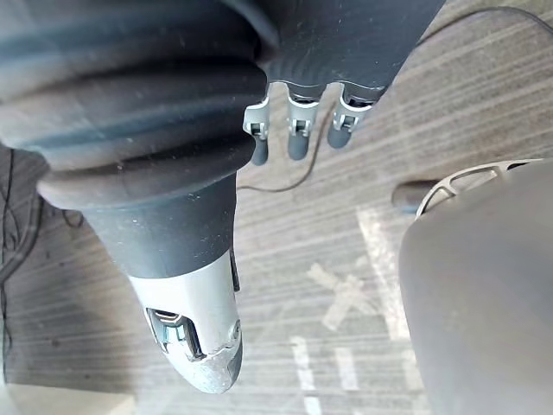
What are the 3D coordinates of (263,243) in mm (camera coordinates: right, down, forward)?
(-18, 75, 736)

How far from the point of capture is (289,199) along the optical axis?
684mm

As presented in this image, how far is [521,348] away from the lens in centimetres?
14.5

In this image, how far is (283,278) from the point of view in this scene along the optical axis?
0.723m

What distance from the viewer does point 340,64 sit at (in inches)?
3.65

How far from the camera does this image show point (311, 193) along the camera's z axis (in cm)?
65.6

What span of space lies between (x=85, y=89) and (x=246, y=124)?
119 millimetres

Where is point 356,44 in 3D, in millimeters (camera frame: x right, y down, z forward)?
(28, -55, 83)

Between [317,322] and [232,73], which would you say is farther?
[317,322]

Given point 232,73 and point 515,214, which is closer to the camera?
point 232,73

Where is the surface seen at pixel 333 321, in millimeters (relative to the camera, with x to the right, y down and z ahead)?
(164, 269, 675)

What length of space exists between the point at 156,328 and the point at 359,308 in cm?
64.4

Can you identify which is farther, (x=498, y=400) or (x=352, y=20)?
(x=498, y=400)

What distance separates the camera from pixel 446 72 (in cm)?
50.1

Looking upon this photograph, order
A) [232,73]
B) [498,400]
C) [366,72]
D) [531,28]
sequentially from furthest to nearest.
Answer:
[531,28] → [498,400] → [366,72] → [232,73]

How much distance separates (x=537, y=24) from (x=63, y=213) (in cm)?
159.1

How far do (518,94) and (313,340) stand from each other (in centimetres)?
68.4

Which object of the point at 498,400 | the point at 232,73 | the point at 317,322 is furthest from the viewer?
the point at 317,322

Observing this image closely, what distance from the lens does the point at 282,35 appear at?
71mm

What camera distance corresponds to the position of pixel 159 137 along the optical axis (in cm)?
5.1

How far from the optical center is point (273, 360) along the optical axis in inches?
30.34

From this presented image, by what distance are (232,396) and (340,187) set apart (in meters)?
0.757

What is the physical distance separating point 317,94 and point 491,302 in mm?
173
